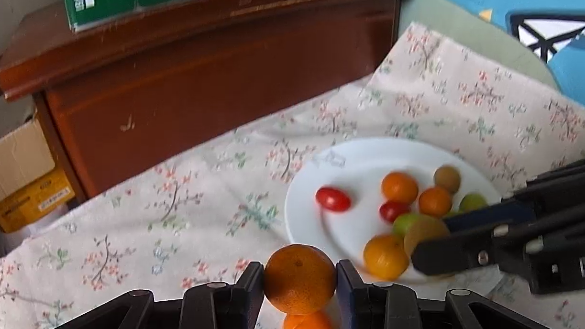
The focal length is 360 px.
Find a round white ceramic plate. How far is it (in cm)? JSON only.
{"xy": [356, 167], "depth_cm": 34.8}
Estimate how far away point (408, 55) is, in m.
0.436
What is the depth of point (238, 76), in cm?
34.9
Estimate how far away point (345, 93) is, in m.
0.448
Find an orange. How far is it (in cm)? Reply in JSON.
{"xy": [300, 277], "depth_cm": 14.3}
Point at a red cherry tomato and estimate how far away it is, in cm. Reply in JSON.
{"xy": [332, 199], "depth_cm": 30.0}
